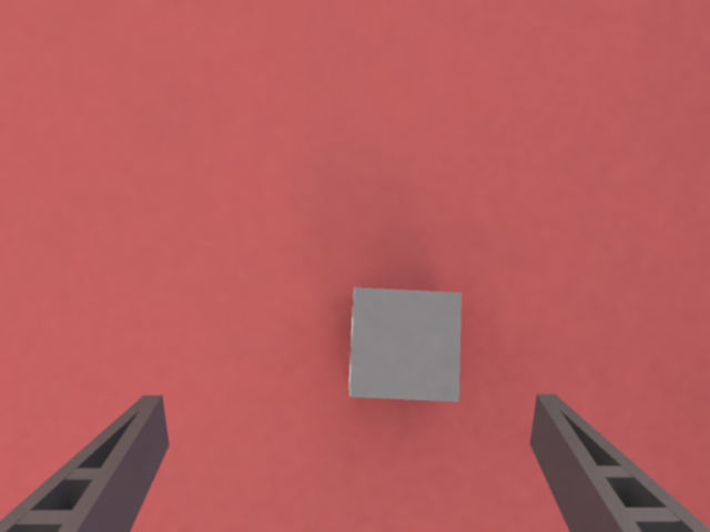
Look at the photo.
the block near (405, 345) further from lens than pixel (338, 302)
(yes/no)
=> No
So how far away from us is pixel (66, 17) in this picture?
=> Estimated at 28 cm.
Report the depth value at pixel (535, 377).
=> It's 26 cm away.
